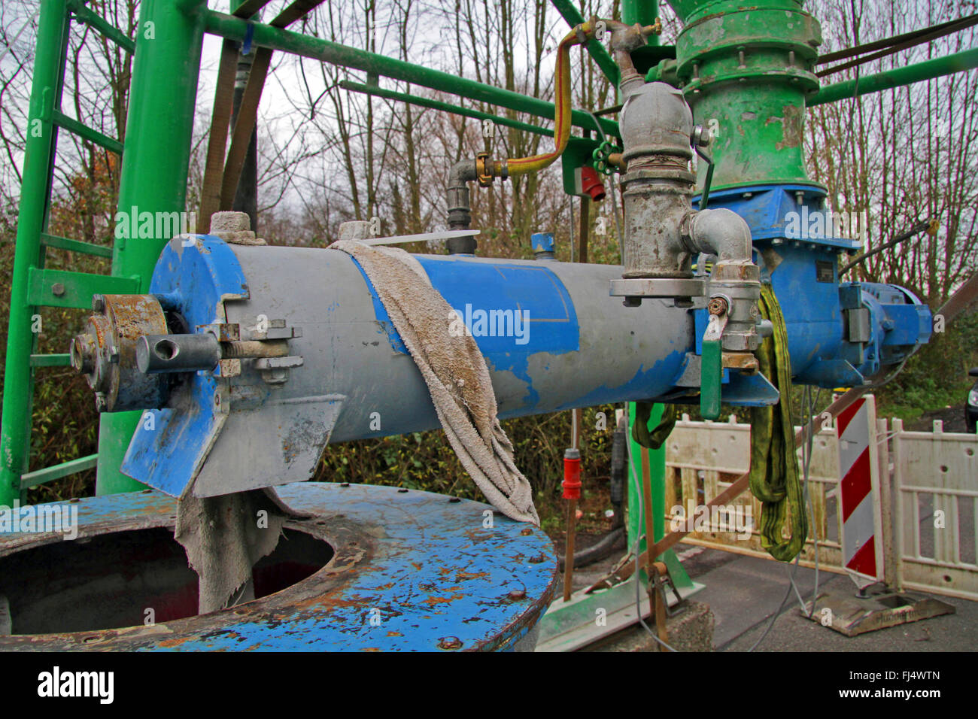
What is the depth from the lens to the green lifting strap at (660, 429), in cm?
231.1
